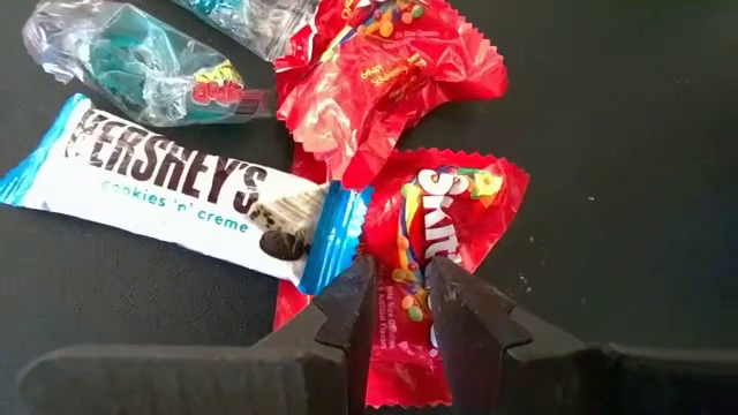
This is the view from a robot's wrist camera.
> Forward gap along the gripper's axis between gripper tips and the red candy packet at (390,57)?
0.024 m
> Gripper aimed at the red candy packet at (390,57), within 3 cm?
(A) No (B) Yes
(A)
